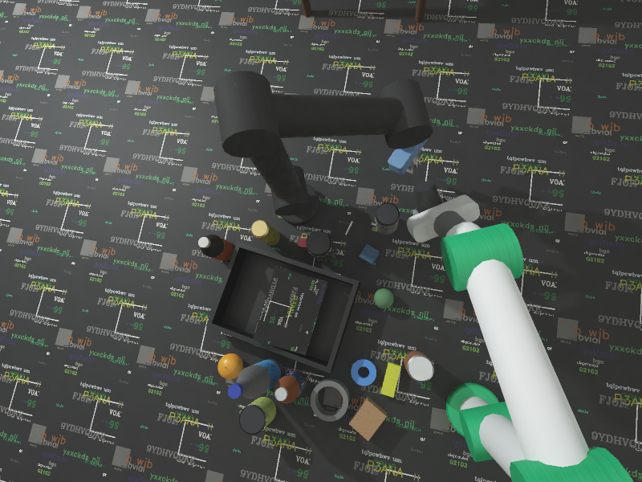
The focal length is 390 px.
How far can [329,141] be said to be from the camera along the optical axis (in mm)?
1244

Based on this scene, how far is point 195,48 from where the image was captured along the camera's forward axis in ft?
4.551

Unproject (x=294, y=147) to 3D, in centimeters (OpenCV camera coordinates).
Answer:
(-8.8, -30.5, 125.8)

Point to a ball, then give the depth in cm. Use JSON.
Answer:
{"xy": [383, 298], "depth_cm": 107.1}

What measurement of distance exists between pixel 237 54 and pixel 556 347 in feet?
4.463

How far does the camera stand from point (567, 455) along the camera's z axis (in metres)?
0.484

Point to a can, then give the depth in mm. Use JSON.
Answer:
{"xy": [265, 232], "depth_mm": 1076}

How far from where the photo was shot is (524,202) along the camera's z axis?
44.04 inches

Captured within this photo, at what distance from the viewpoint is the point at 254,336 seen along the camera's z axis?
3.458ft

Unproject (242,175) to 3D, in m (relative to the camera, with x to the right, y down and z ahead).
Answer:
(-0.257, -0.215, 1.266)

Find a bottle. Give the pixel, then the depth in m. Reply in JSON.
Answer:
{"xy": [257, 379], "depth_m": 0.926}

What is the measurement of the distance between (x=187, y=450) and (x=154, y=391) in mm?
198

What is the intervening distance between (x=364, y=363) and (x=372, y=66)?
0.939 meters

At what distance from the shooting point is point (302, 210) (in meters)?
1.095

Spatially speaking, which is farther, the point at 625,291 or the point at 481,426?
the point at 625,291

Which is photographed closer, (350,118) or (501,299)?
(501,299)

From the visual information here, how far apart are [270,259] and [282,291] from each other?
0.543 feet

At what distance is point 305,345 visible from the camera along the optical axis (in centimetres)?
106.1

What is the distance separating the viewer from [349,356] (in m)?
1.110

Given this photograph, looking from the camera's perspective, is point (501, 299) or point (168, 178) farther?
point (168, 178)
